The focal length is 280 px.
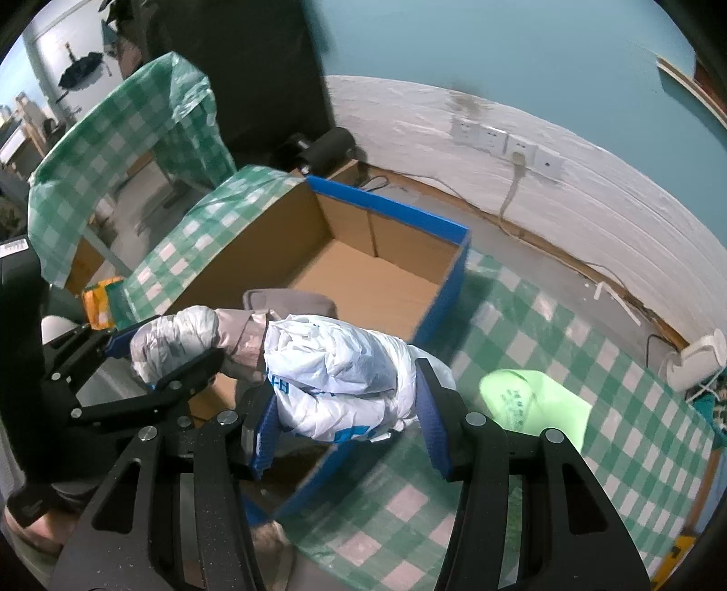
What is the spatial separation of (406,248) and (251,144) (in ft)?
2.43

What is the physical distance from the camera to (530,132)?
0.53 metres

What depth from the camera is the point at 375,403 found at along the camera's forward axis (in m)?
0.10

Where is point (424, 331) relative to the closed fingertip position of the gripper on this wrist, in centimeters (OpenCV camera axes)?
(5.9, -0.6, 9.8)

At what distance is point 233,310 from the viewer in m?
0.19

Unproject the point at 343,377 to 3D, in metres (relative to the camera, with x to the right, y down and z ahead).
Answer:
(-0.003, 0.030, 0.097)

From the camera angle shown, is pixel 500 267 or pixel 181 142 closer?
pixel 500 267

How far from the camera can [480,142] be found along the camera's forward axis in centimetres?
66.9

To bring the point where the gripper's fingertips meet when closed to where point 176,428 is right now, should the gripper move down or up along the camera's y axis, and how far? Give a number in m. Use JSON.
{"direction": "down", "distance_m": 0.027}

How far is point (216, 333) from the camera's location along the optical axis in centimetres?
16.8

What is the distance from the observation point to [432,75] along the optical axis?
585 millimetres

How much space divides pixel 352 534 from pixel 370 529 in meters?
0.02

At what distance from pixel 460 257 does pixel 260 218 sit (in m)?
0.23

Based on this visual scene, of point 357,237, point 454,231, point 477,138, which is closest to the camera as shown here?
point 454,231

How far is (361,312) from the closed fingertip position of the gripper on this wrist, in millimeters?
219

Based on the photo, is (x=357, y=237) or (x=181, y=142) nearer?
(x=357, y=237)

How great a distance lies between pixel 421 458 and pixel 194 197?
5.023ft

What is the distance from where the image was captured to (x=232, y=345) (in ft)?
0.56

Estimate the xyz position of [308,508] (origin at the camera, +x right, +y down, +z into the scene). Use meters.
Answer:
(-0.044, 0.217, 0.221)

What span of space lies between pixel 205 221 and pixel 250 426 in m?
0.54

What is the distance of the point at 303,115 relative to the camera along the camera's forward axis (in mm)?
860

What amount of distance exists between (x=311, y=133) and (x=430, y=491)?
1.10 metres

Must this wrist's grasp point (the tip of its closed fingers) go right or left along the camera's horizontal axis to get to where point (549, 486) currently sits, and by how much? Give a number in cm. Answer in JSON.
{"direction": "right", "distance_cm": 4.7}

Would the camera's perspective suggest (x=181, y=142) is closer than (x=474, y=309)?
No

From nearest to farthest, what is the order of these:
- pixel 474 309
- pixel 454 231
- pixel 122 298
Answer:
pixel 454 231, pixel 474 309, pixel 122 298

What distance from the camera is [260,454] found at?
0.213 feet

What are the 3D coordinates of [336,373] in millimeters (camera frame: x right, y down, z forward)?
(-6, 28, 97)
